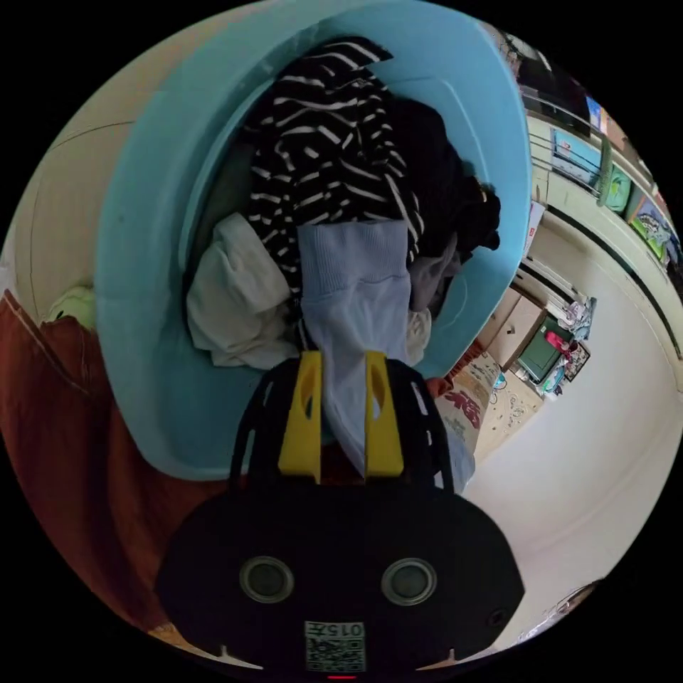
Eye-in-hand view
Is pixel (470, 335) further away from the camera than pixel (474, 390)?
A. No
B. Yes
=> A. No
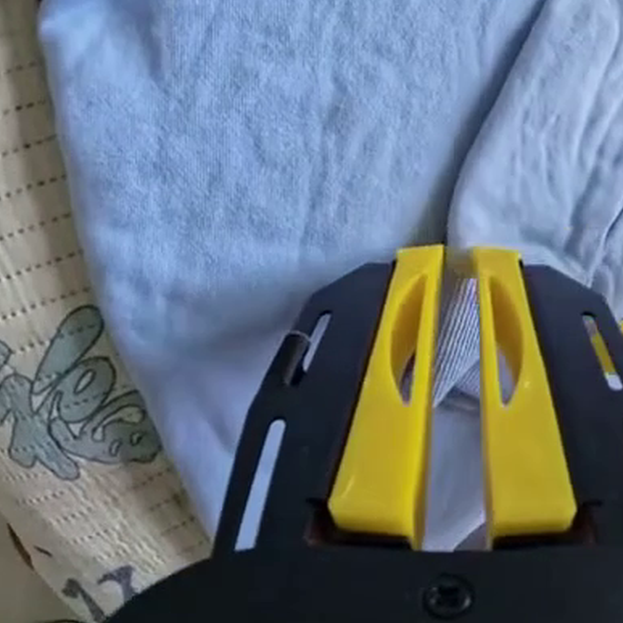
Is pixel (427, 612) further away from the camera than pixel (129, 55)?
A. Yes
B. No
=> B. No
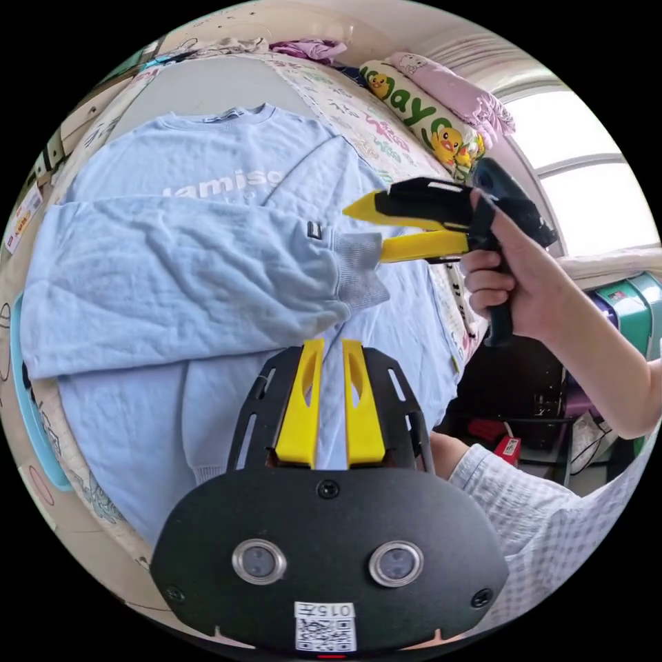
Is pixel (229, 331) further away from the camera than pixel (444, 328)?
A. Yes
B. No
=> B. No
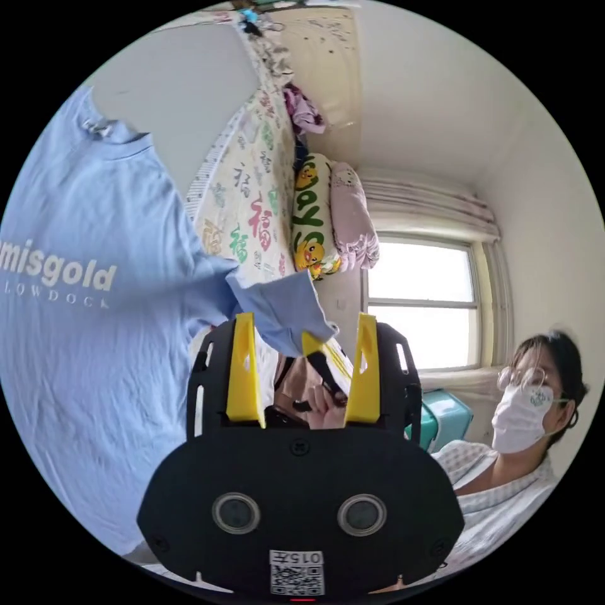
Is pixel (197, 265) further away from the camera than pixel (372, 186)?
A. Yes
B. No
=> B. No
